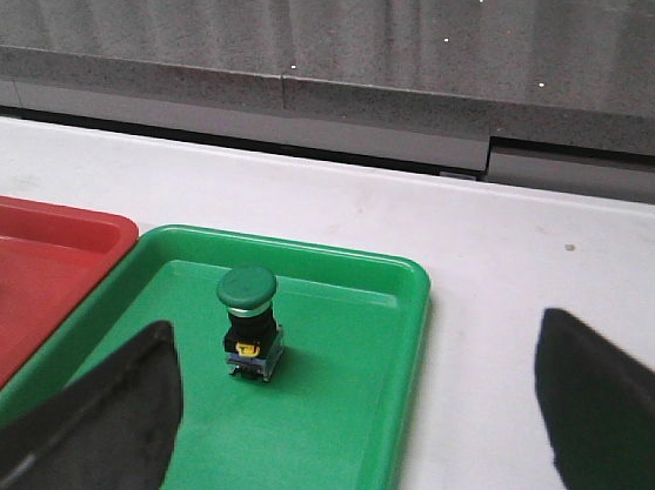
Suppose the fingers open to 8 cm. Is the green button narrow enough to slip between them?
Yes.
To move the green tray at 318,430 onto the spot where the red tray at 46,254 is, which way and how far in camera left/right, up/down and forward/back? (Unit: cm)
left: 25.3, up: 10.1 and forward: 14.5
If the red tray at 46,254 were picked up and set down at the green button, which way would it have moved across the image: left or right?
right
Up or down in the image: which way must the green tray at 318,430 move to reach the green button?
up
